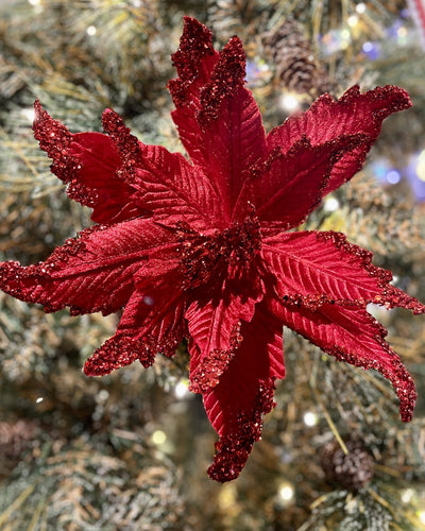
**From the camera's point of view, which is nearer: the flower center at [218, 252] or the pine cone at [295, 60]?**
The flower center is closest.

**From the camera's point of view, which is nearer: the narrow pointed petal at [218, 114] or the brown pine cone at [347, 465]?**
The narrow pointed petal is closest.

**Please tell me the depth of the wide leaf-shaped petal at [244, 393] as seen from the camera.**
I'd estimate 0.433 m.

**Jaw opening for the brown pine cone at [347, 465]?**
I'd estimate 0.037 m.

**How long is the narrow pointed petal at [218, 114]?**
0.117 m, roughly.

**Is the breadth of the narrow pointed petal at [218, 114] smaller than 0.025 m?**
No.

